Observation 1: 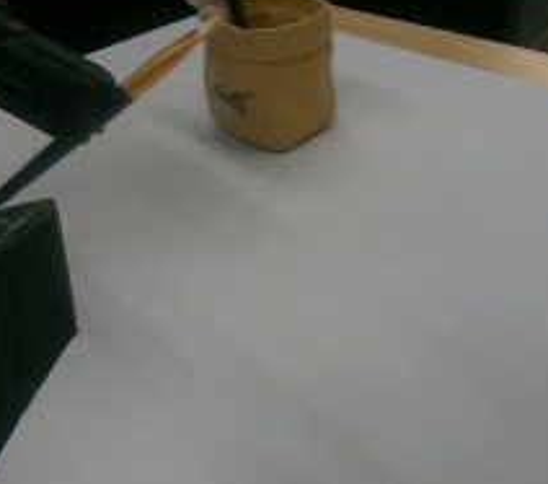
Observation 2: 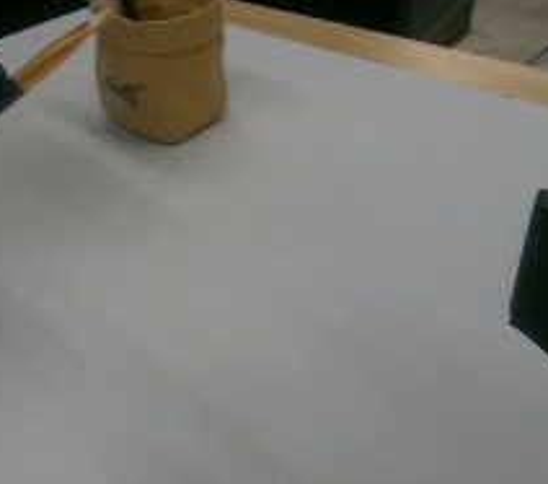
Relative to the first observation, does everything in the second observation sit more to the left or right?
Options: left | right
left
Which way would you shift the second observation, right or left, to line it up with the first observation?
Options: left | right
right
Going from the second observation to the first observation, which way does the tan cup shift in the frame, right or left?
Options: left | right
right
